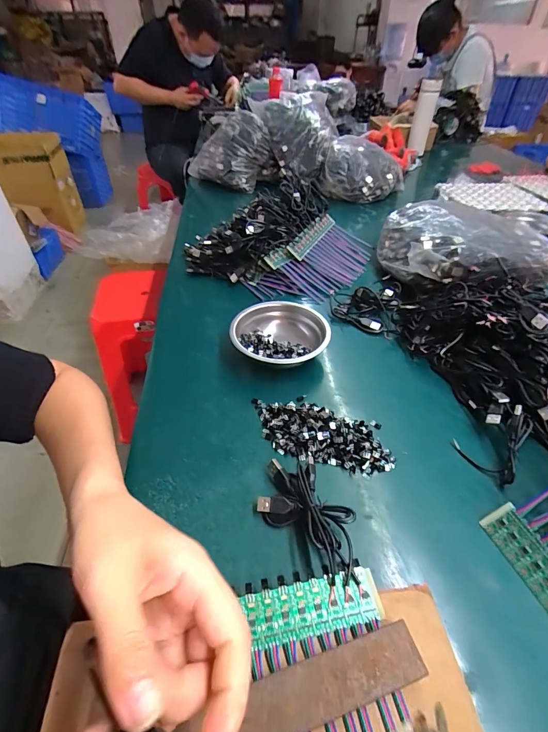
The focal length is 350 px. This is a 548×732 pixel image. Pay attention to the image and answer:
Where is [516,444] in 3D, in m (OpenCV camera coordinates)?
(0.243, 0.079, 0.353)

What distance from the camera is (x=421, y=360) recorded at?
0.483 meters

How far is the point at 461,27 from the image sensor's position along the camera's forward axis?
1.469m

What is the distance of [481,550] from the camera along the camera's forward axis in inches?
11.89

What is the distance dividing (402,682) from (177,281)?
0.593m

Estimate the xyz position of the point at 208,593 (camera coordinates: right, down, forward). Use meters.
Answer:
(-0.031, 0.108, 0.167)

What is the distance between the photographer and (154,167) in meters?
2.478

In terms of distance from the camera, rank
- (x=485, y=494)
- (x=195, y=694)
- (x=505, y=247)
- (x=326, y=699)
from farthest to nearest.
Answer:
(x=505, y=247) > (x=485, y=494) > (x=326, y=699) > (x=195, y=694)

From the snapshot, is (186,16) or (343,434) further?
(186,16)

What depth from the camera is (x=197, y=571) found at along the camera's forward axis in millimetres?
172

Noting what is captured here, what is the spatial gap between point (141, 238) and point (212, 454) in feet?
4.704

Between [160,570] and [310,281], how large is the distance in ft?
1.747

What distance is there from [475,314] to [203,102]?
244.2 centimetres

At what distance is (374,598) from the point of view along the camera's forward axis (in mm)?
258

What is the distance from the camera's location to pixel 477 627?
0.260m

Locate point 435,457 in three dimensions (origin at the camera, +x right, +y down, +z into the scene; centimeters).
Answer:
(16.9, 9.5, 36.9)

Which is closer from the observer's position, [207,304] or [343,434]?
[343,434]

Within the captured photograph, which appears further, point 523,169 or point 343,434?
point 523,169

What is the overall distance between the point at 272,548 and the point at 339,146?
97.1 cm

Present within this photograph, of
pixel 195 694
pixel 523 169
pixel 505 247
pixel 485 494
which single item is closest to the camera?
pixel 195 694

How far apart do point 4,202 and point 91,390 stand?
2425mm

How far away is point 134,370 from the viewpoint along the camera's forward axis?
1.515m

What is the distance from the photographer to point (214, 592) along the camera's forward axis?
0.168 m
